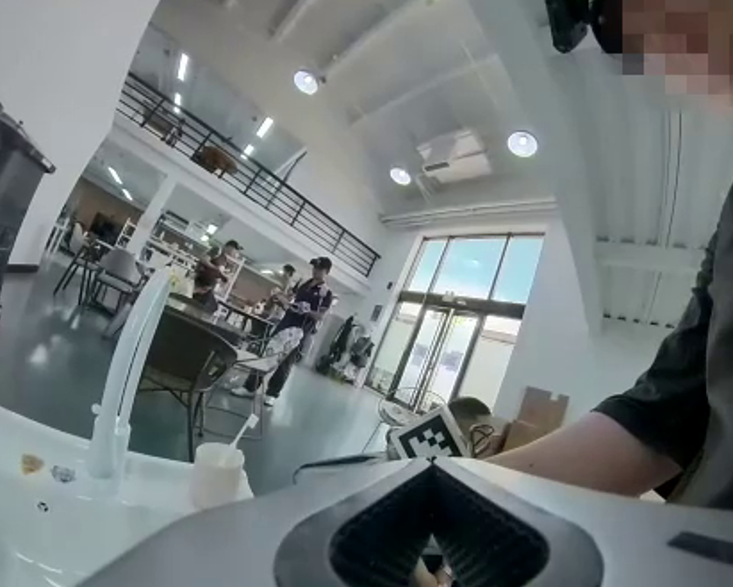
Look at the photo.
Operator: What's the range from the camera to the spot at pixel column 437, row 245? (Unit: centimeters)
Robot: 626.3
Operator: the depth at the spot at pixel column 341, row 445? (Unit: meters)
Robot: 2.428
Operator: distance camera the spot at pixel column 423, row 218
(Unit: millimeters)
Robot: 6228
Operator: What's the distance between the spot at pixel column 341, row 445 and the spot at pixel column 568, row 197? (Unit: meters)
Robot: 2.886
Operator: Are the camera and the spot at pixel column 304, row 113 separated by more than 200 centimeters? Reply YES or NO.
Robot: YES
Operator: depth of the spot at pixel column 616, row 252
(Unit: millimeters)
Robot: 1773
